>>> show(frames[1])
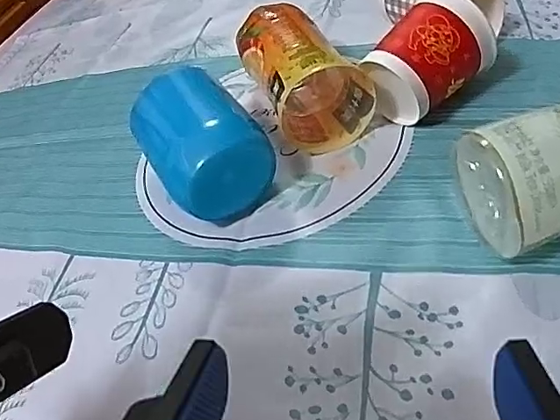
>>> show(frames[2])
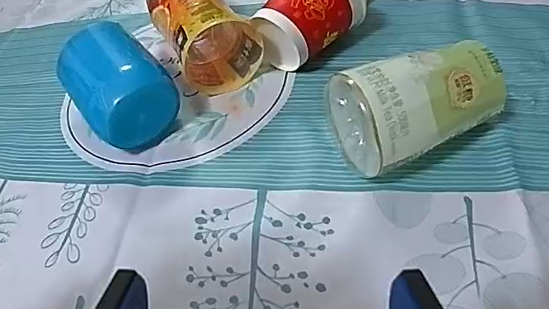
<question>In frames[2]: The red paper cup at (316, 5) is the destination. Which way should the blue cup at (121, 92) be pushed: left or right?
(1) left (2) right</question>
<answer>(2) right</answer>
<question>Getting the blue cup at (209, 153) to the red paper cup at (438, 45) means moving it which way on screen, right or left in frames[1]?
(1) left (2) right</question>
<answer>(2) right</answer>
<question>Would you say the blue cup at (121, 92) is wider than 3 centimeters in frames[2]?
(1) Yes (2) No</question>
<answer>(1) Yes</answer>
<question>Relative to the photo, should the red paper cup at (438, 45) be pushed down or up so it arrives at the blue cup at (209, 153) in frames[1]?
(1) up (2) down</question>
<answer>(2) down</answer>
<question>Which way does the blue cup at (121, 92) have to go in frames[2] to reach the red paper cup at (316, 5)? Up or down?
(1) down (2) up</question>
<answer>(2) up</answer>
